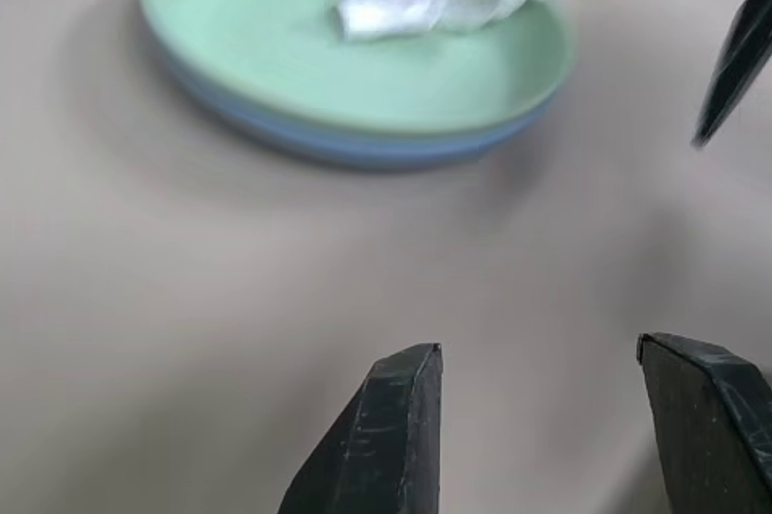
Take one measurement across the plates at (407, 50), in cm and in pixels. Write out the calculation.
Actual size ≈ 18.5 cm
Opposite edges: (140, 3), (564, 78)
Size in pixels = √((564 − 140)² + (78 − 3)²) = 431 px
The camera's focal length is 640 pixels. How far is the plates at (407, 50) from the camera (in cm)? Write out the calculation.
Distance from the camera = focal length × actual size ÷ size in pixels = 640 × 18.5 ÷ 431 = 27.5 cm
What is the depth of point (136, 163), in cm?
25.2
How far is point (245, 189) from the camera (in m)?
0.256
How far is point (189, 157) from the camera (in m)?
0.259
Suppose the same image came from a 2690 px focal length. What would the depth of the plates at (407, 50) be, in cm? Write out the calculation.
Distance from the camera = focal length × actual size ÷ size in pixels = 2690 × 18.5 ÷ 431 = 115.5 cm
